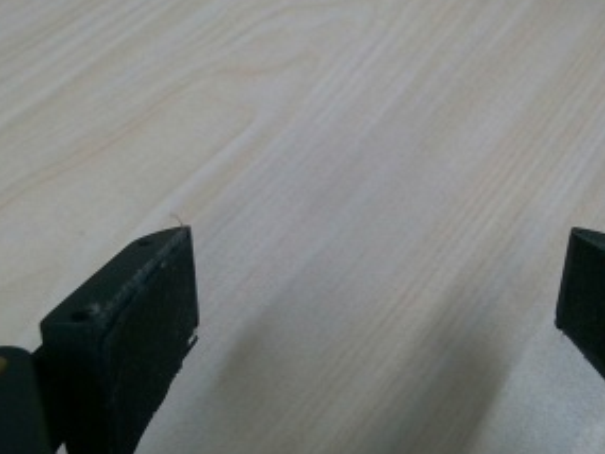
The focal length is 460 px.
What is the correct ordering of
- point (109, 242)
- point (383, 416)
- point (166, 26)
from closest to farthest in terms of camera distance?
point (383, 416)
point (109, 242)
point (166, 26)

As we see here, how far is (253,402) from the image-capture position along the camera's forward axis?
0.377ft

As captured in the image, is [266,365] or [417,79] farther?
[417,79]

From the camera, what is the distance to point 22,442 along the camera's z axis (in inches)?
2.01

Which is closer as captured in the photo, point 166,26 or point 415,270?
point 415,270

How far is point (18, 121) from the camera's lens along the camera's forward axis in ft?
0.513

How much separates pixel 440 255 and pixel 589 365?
0.046 m

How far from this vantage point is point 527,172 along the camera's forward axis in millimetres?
136

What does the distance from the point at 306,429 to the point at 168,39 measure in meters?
0.138

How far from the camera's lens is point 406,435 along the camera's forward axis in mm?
109

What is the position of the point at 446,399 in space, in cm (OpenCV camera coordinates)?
(3.6, 4.3, 11.1)

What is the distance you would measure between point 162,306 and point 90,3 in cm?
14.8

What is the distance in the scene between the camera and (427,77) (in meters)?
0.154

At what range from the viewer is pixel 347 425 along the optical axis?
0.364 feet

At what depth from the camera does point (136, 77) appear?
0.161 m

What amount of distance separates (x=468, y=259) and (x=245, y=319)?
63mm

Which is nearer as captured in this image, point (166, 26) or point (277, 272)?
point (277, 272)

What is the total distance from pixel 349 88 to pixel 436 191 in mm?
47

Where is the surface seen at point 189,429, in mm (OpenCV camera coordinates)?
(-27, 49, 113)

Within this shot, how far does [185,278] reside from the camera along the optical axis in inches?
3.59

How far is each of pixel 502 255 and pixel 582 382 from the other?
3.7 centimetres

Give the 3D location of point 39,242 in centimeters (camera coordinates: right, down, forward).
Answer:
(-7.5, 0.5, 13.7)

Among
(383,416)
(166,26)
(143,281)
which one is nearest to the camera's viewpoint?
(143,281)
